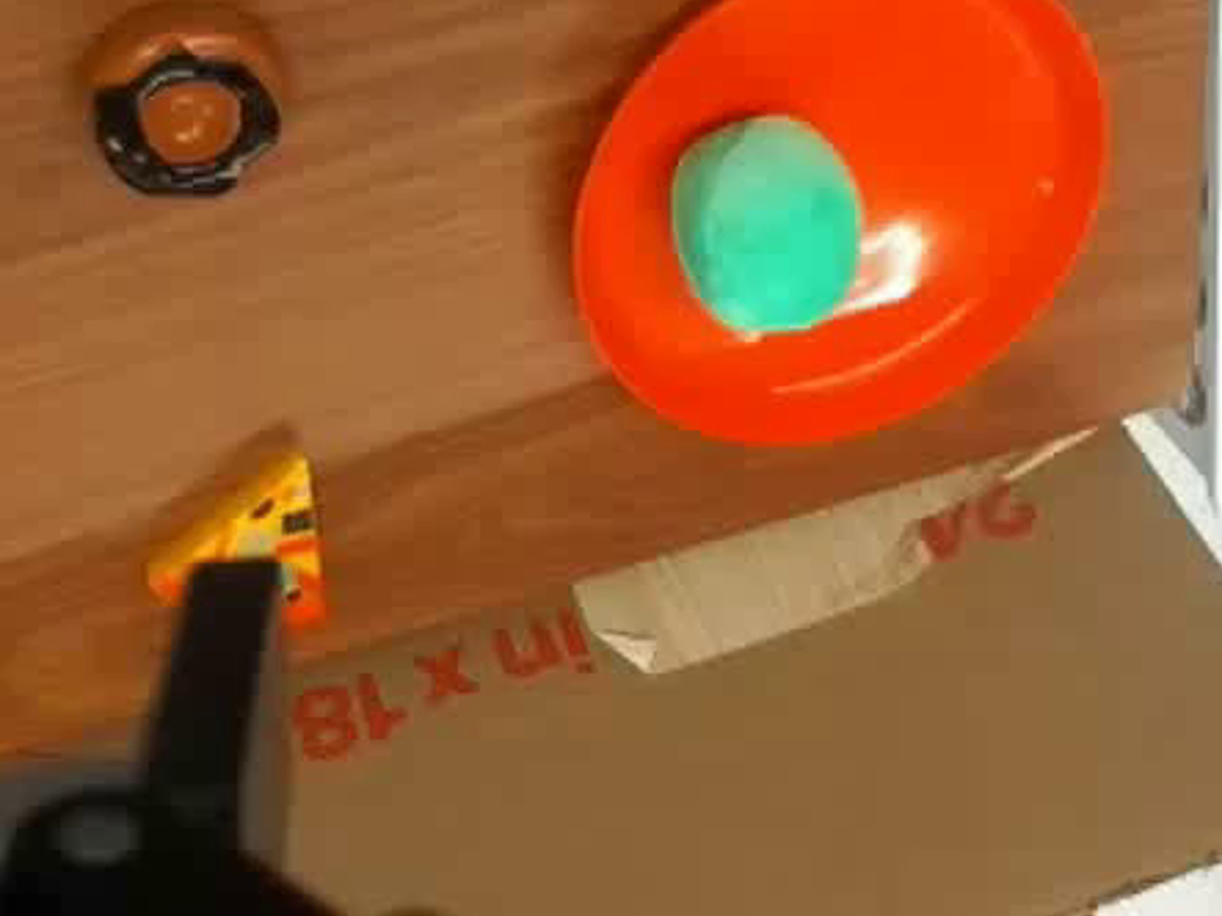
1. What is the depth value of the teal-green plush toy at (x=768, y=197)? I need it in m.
0.642 meters
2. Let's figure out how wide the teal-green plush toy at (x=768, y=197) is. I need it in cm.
6.0 centimeters
